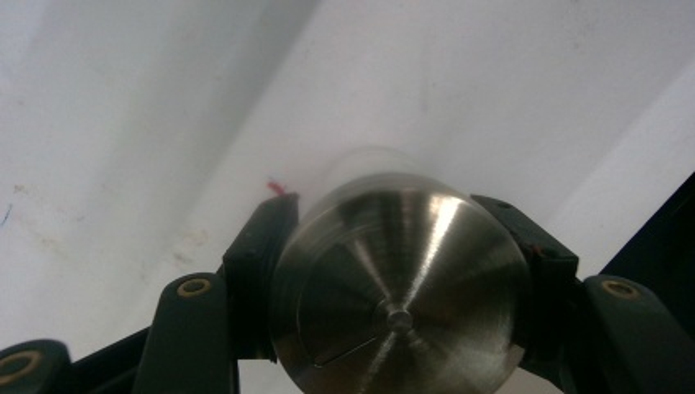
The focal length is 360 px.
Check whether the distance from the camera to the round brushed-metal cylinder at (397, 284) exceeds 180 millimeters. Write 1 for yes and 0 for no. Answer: 0
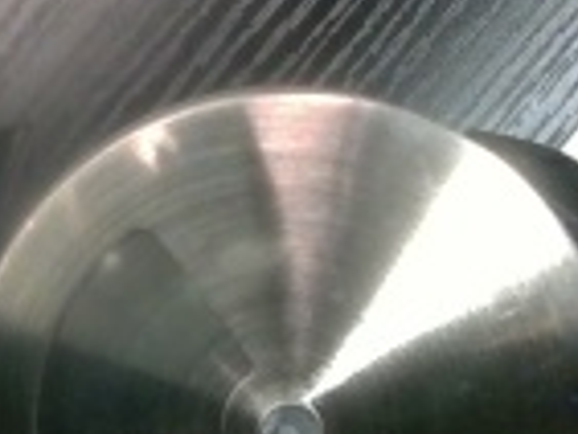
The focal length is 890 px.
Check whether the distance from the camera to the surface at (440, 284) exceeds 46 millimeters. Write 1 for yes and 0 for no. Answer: 1
